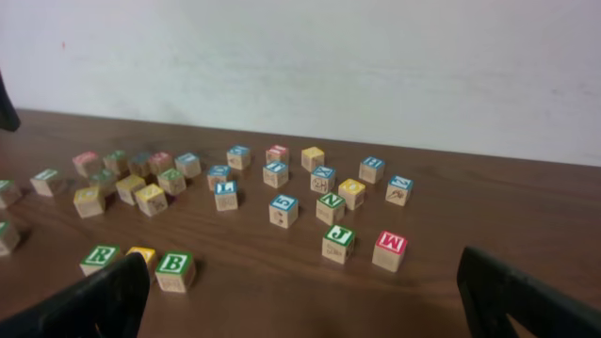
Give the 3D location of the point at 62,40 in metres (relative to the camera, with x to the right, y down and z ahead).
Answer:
(-0.524, -0.282, 0.660)

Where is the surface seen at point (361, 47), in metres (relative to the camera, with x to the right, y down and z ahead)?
(0.107, -0.214, 0.537)

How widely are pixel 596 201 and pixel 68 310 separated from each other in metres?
0.65

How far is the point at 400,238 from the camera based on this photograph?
35.9cm

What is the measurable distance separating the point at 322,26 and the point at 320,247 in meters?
0.38

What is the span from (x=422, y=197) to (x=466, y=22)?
28.8cm

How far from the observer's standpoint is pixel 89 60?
0.67 metres

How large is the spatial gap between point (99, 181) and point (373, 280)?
1.366 ft

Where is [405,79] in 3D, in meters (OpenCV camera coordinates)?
(0.189, -0.161, 0.549)

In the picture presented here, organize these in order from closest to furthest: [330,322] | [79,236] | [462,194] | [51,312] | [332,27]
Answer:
[51,312]
[330,322]
[79,236]
[462,194]
[332,27]

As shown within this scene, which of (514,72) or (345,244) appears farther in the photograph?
(514,72)

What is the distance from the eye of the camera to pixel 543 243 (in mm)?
397

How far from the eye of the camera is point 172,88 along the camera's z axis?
66.2 cm

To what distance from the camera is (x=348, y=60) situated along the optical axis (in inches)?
21.77

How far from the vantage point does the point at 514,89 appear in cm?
52.0

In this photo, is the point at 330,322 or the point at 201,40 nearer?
the point at 330,322

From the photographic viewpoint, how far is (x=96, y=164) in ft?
1.71

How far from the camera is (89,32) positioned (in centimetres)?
63.4

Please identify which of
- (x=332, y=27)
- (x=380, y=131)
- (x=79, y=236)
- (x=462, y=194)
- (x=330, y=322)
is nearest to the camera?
(x=330, y=322)

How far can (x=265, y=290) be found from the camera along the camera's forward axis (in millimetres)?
334

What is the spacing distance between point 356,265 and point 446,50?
38.9cm

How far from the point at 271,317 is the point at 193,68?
1.693 ft
